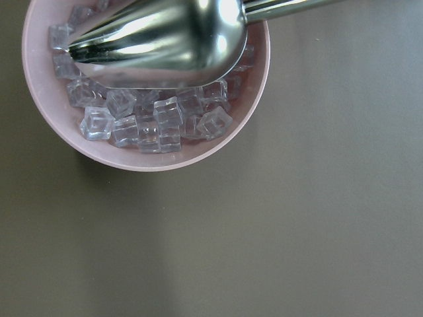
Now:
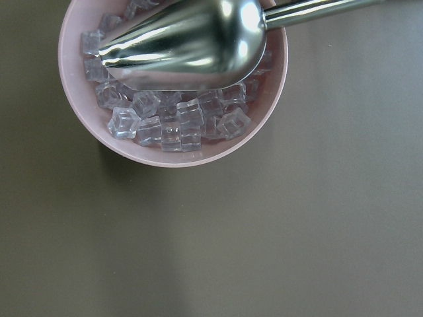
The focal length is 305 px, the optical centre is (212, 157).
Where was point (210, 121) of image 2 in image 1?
[190, 121]
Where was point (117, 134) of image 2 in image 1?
[89, 135]
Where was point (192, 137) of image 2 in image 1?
[171, 137]
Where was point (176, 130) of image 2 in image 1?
[154, 130]
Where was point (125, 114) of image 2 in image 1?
[97, 114]
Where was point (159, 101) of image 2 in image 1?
[135, 99]
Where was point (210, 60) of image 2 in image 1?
[188, 56]
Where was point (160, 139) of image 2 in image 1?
[137, 139]
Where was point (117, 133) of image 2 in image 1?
[89, 134]
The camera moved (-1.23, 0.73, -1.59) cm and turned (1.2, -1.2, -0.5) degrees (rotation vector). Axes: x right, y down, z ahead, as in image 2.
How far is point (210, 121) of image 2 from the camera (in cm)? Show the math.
In image 1: (190, 121)
Lens distortion: small
With the camera's turn undone = (190, 121) rotated by (-1.2, 1.2, 0.5) degrees = (197, 127)
Disparity in x = 197 - 210 = -13 px
Pixels from centre = 197 - 212 = -15 px
Depth = (focal length * move right - pixels from centre * move ahead) / disparity = (305 * (-1.23) - (-15) * (-1.59)) / (-13) = (-375.15 - 23.85) / (-13) = -399 / (-13) = 30.7 cm
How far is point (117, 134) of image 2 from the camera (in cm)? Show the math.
In image 1: (89, 135)
Lens distortion: small
With the camera's turn undone = (89, 135) rotated by (-1.2, 1.2, 0.5) degrees = (97, 141)
Disparity in x = 97 - 117 = -20 px
Pixels from centre = 97 - 212 = -115 px
Depth = (focal length * move right - pixels from centre * move ahead) / disparity = (305 * (-1.23) - (-115) * (-1.59)) / (-20) = (-375.15 - 182.85) / (-20) = -558 / (-20) = 27.9 cm
